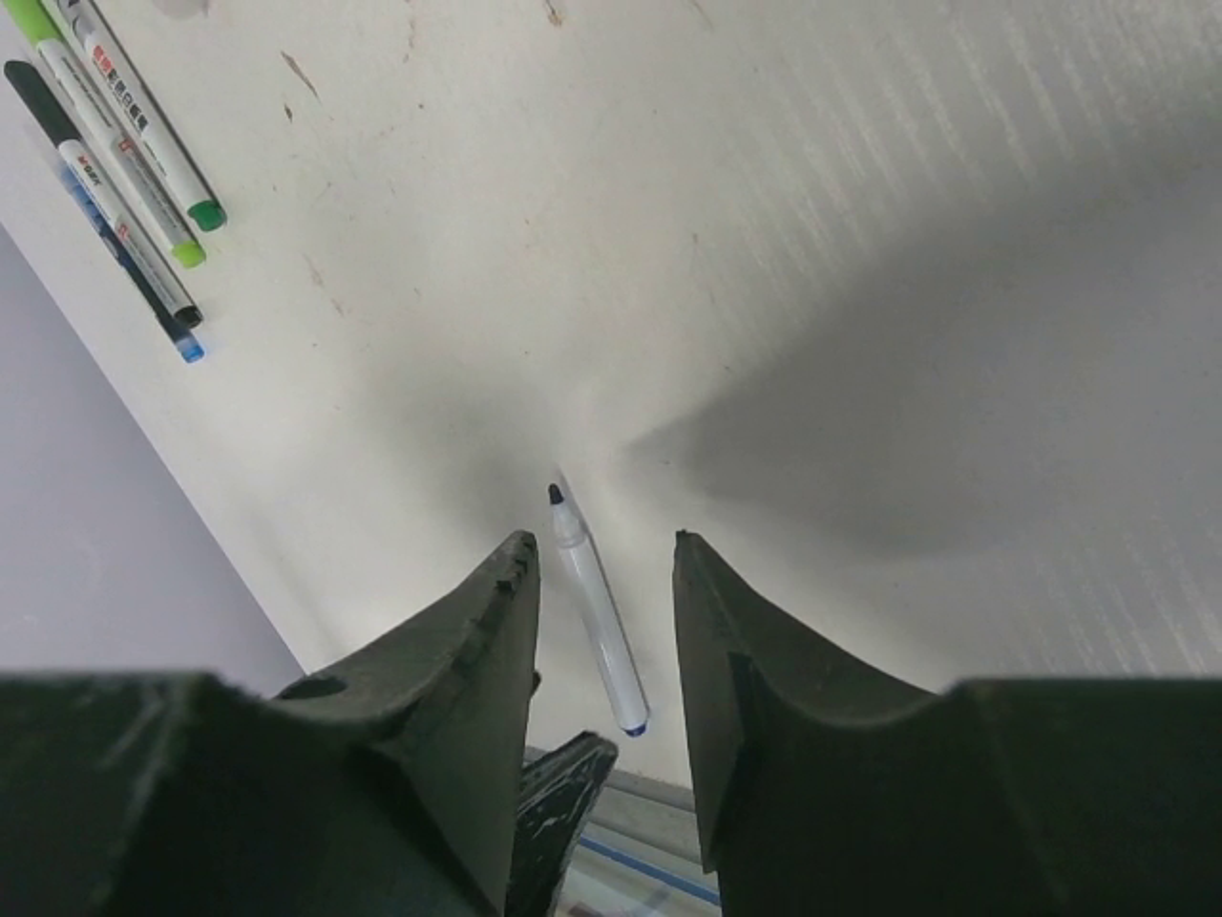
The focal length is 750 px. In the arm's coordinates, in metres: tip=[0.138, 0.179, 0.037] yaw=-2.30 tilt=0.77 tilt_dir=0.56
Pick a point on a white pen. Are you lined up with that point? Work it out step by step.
White pen: pixel (579, 554)
Where the gripper would land, going straight down: (683, 492)
Offset right in the image ~ -0.030 m
Offset up in the image ~ -0.039 m
Image right, in the arm's axes = (cos(yaw), sin(yaw)) = (cos(-2.30), sin(-2.30)) = (-0.666, -0.746)
Image up, in the arm's axes = (-sin(yaw), cos(yaw)) = (0.746, -0.666)
Move = offset right * image right + offset up * image up = -0.030 * (-0.666, -0.746) + (-0.039) * (0.746, -0.666) = (-0.009, 0.048) m
Goal = tip + move = (0.138, 0.179) + (-0.009, 0.048) = (0.129, 0.227) m
Distance to move = sqrt((-0.009)**2 + 0.048**2) = 0.049 m
Lined up (within 0.02 m)? 0.049 >= 0.02, so no
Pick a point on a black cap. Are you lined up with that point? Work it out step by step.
Black cap: pixel (52, 113)
Where the gripper would land, going straight down: (683, 492)
Offset right in the image ~ -0.370 m
Offset up in the image ~ 0.017 m
Image right, in the arm's axes = (cos(yaw), sin(yaw)) = (cos(-2.30), sin(-2.30)) = (-0.666, -0.746)
Image up, in the arm's axes = (-sin(yaw), cos(yaw)) = (0.746, -0.666)
Move = offset right * image right + offset up * image up = -0.370 * (-0.666, -0.746) + 0.017 * (0.746, -0.666) = (0.259, 0.265) m
Goal = tip + move = (0.138, 0.179) + (0.259, 0.265) = (0.397, 0.444) m
Distance to move = sqrt(0.259**2 + 0.265**2) = 0.371 m
Lined up (within 0.02 m)? 0.371 >= 0.02, so no
